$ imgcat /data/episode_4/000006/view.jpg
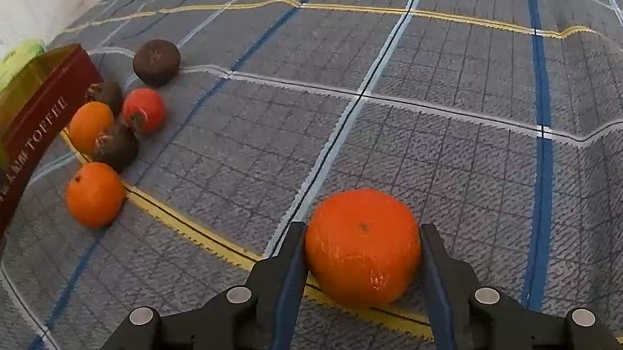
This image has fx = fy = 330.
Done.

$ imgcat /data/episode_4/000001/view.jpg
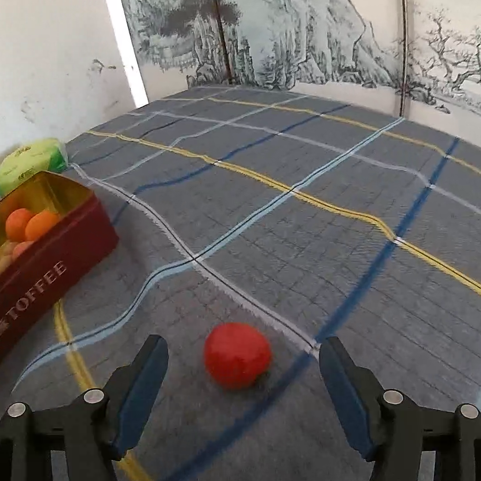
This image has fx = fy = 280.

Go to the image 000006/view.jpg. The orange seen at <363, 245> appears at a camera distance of 9.8 centimetres.
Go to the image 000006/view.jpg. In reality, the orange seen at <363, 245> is 3.8 centimetres wide.
